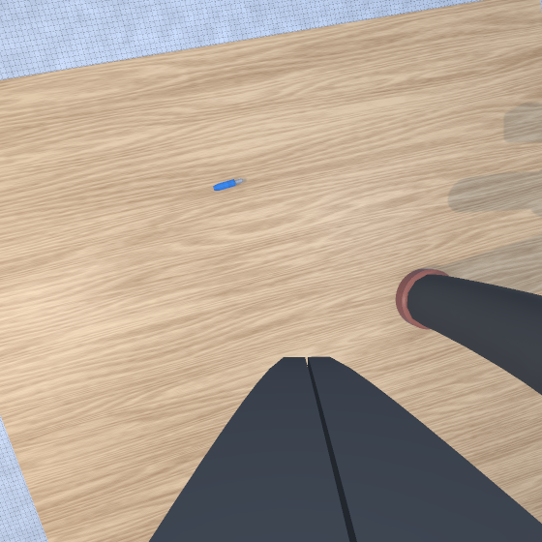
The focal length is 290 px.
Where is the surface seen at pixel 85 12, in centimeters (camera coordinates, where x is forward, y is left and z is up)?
(114.5, 74.1, 103.5)

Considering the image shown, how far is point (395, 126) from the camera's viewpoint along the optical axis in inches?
16.10

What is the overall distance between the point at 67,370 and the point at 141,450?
0.504ft

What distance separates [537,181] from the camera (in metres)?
0.445

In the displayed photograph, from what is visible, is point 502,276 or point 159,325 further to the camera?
point 502,276

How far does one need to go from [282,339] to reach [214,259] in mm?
150

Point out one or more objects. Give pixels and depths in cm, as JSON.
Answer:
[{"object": "plug", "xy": [226, 184], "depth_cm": 37.9}]

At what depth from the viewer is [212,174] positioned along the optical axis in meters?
0.384

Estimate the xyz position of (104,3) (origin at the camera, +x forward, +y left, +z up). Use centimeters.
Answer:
(115.0, 67.0, 107.4)

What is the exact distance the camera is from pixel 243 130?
384mm

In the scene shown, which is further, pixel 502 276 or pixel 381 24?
pixel 502 276

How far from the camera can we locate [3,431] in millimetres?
1257

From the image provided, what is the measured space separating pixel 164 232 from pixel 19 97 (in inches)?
9.07

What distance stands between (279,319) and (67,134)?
365mm

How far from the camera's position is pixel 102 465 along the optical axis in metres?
0.403

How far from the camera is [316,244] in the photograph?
0.411 metres

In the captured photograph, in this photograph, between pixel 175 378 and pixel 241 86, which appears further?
pixel 175 378

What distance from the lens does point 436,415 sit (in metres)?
0.462
